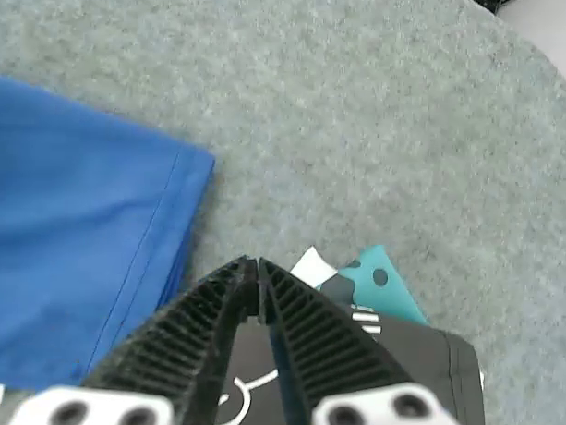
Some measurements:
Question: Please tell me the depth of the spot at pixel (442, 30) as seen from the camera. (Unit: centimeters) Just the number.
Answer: 29.6

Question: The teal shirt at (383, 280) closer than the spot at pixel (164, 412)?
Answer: no

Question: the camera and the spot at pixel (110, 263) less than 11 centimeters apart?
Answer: no

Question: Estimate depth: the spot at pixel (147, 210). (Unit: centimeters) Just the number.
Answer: 22.6

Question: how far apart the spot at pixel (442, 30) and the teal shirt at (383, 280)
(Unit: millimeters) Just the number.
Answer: 186

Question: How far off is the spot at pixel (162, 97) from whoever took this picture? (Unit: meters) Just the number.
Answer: 0.240

